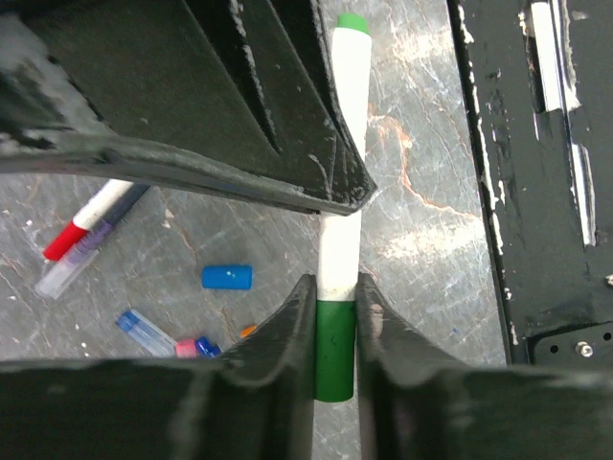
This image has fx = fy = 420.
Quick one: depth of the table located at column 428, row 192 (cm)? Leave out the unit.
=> 27.7
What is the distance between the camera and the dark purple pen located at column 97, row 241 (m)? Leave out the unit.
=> 0.282
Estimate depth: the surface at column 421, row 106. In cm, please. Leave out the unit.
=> 26.9
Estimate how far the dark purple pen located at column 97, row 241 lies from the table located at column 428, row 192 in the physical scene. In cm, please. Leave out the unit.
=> 22.2
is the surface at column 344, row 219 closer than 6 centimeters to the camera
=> nope
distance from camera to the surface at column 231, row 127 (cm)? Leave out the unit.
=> 8.9
